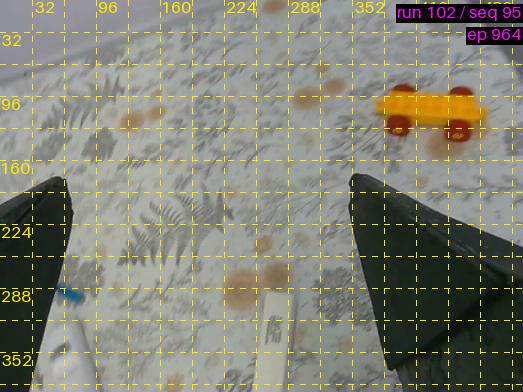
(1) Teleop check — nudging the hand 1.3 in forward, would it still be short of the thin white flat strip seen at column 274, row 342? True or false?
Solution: True.
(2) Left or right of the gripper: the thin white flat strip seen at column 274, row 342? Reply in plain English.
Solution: Right, no doubt.
